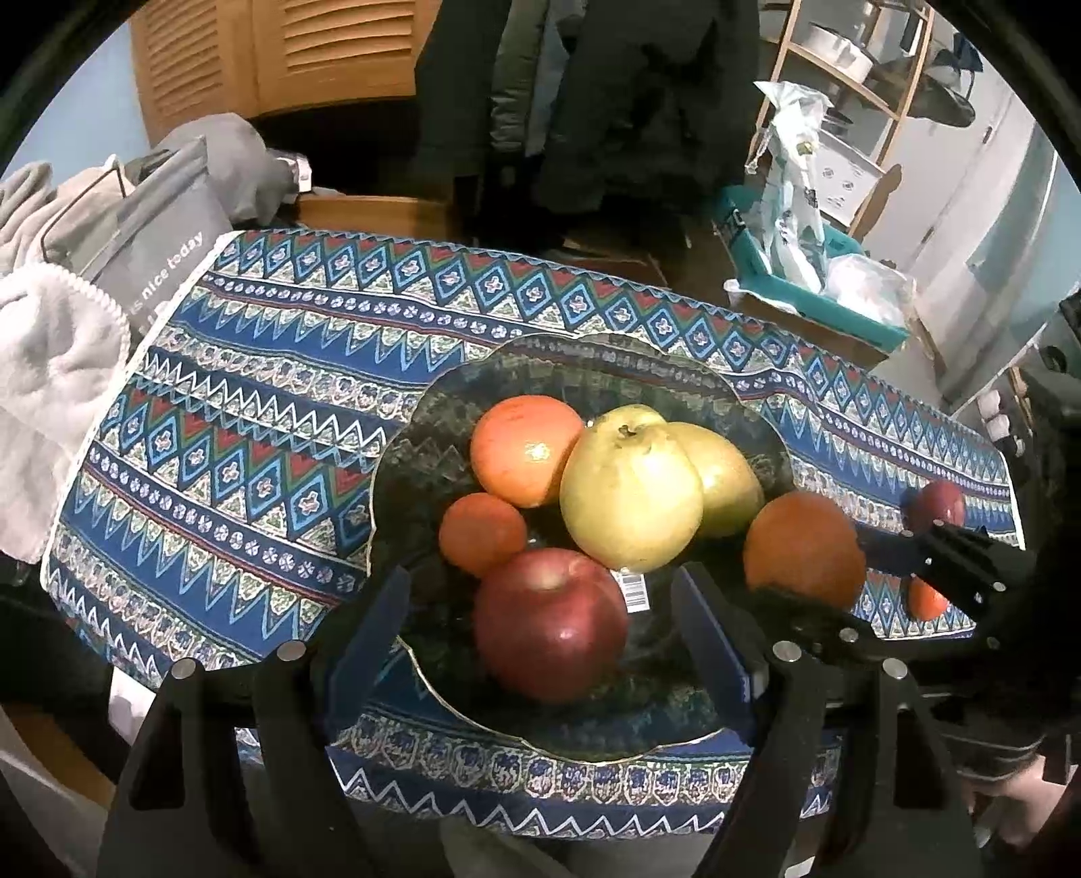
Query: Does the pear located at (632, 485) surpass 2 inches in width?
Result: Yes.
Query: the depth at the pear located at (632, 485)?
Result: It's about 6.4 inches away.
